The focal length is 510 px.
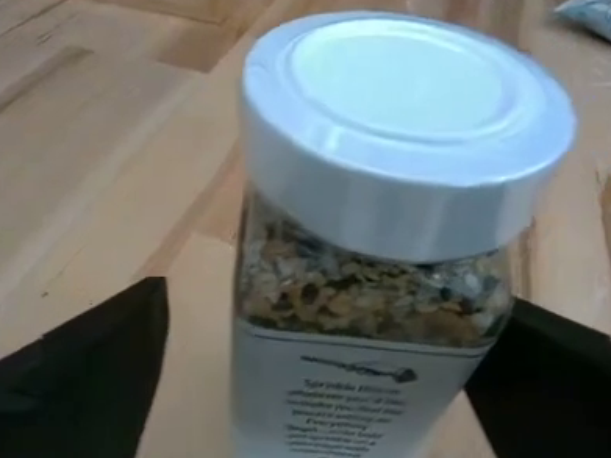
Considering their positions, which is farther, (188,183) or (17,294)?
(188,183)

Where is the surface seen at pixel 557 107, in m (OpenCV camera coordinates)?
(0.034, -0.017, 0.073)

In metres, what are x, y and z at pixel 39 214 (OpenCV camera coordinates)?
(-0.106, -0.006, 0.191)

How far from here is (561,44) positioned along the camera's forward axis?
0.345m

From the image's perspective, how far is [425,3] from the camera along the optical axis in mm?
374

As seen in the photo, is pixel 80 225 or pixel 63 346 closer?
pixel 63 346

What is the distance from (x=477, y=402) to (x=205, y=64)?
244 millimetres

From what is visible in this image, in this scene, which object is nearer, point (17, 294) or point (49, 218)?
point (17, 294)

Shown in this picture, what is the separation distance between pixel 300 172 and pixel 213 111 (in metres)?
0.198

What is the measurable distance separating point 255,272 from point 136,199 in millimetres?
139

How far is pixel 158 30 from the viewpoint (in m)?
0.309

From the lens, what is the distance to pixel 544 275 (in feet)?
0.661

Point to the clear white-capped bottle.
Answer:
(383, 224)

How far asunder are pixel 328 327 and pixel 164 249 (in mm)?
119

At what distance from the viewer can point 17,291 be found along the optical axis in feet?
0.546

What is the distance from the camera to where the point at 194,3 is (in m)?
0.329

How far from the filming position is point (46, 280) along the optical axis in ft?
0.561

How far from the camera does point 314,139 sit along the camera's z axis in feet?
0.216
